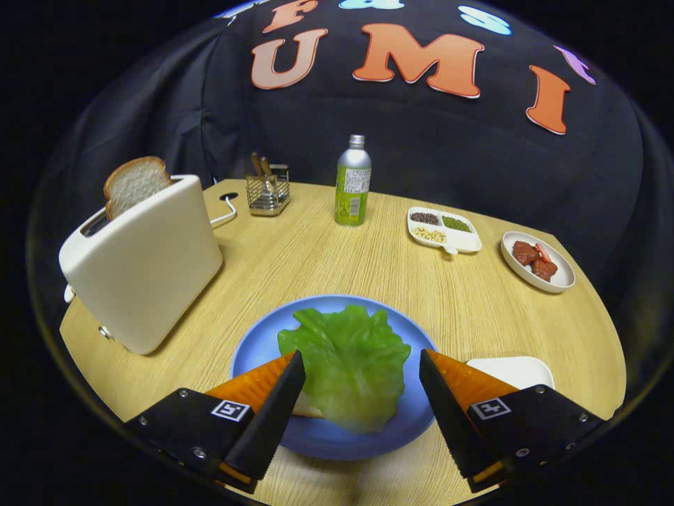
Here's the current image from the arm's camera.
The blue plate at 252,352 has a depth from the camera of 7.6 in.
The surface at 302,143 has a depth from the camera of 28.0 in.
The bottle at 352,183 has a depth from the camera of 15.8 in.
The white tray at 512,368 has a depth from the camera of 6.9 in.
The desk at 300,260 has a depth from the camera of 14.3 in.
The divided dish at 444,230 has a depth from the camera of 17.5 in.
